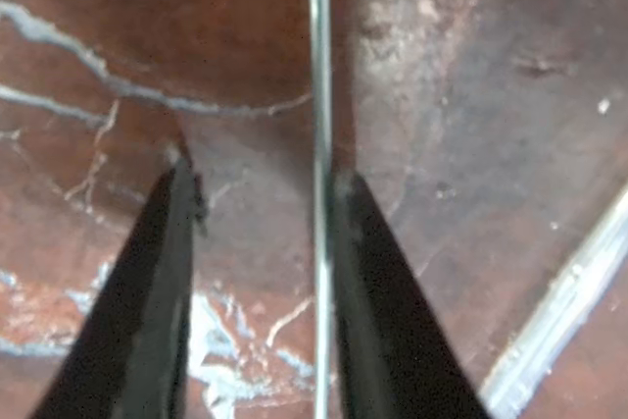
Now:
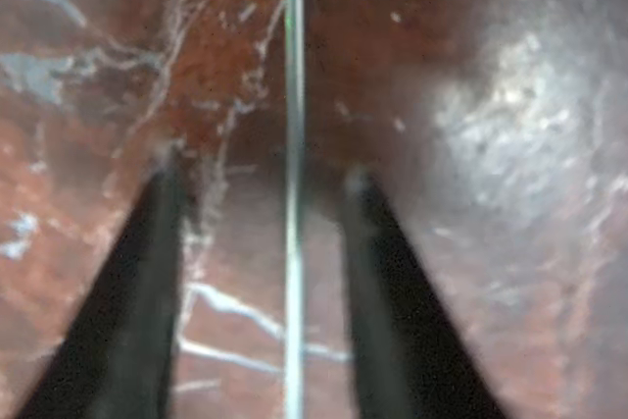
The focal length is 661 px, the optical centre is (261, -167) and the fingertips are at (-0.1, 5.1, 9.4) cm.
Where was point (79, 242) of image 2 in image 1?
out of view
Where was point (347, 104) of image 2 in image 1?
out of view
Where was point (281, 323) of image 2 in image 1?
[105, 58]
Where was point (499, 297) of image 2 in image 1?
[368, 37]
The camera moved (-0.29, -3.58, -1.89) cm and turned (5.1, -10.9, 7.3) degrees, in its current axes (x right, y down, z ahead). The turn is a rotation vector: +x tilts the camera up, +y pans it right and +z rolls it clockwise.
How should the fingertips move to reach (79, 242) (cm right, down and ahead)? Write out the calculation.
Same point in image 1: out of view, so can't triangulate
Depth ≈ 10.3 cm
Right of the camera ≈ -2.8 cm
Down from the camera ≈ 6.0 cm
Offset = (right, down, depth) − fingertips = (-2.8, 6.0, 10.3) − (-0.1, 5.1, 9.4) = (-2.7, 0.9, 0.9) cm
Would closing now pinch that exact spot? maybe
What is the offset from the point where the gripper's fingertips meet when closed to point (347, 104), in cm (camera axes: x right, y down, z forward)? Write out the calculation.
Same point in image 1: out of view, so can't triangulate
Depth ≈ 9.2 cm
Right of the camera ≈ 1.2 cm
Down from the camera ≈ 3.5 cm
Offset = (right, down, depth) − fingertips = (1.2, 3.5, 9.2) − (-0.1, 5.1, 9.4) = (1.3, -1.6, -0.2) cm
Would closing now pinch that exact spot? maybe
